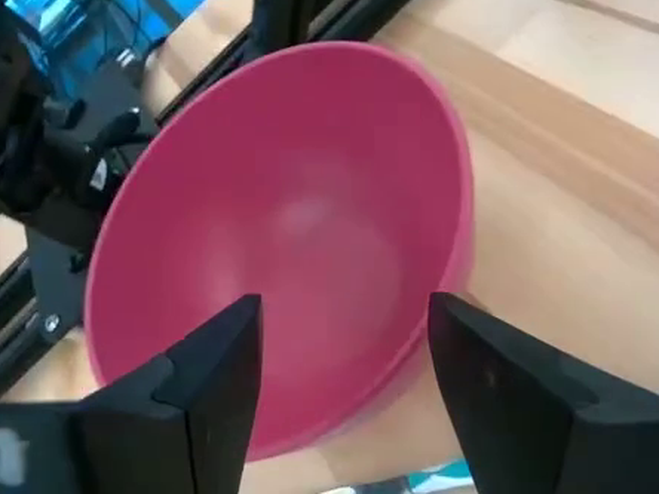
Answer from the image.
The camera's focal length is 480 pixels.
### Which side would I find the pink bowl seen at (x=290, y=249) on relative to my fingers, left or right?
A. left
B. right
A. left

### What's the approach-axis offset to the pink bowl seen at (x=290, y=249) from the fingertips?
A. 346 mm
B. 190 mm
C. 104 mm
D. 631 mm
C. 104 mm

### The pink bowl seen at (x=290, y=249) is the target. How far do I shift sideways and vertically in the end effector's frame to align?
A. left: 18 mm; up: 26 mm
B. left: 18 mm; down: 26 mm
B. left: 18 mm; down: 26 mm

